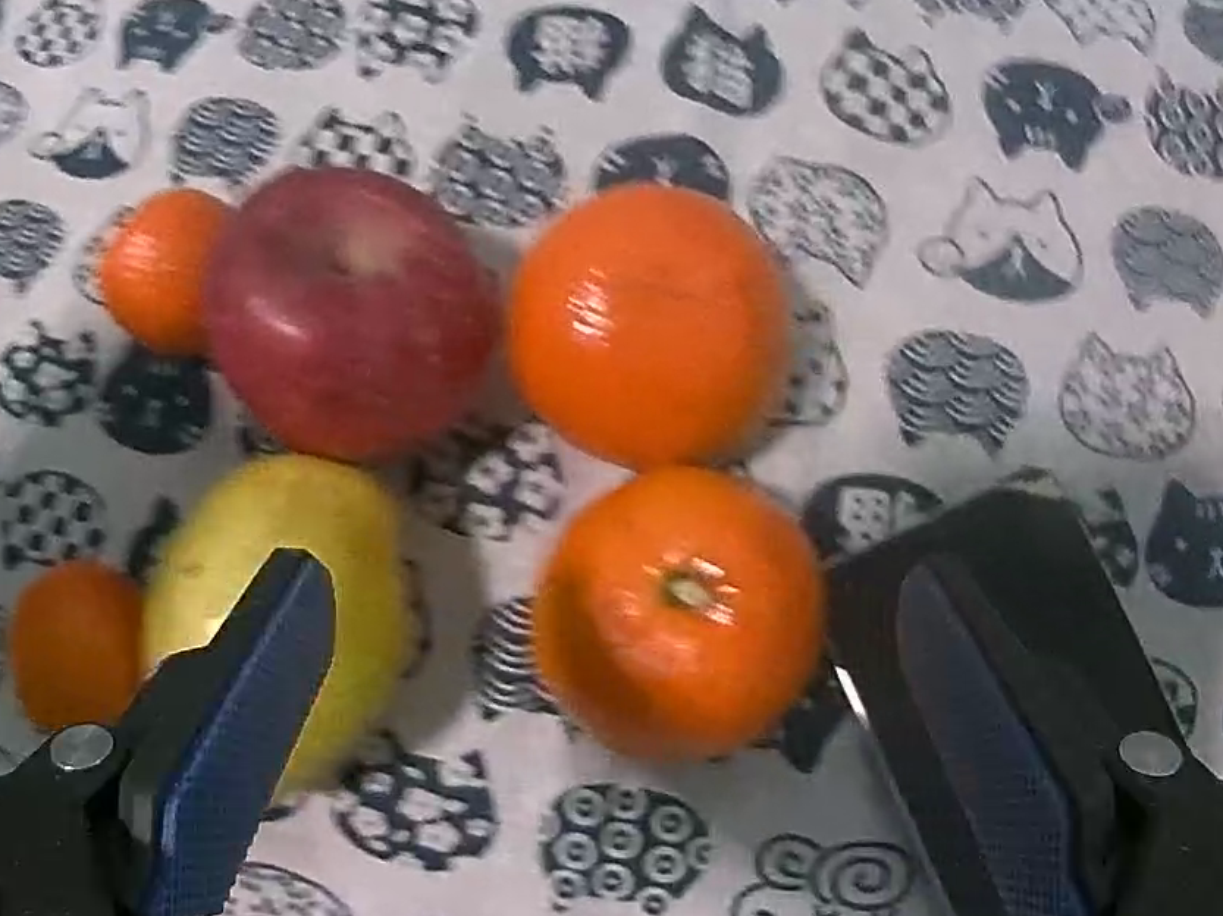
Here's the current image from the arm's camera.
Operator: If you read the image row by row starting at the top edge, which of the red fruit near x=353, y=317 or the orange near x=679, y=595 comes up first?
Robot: the red fruit
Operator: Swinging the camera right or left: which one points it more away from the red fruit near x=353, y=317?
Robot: right
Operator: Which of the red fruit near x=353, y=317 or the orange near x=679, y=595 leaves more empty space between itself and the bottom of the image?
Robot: the red fruit
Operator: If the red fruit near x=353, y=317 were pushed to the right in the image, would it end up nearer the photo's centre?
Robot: yes
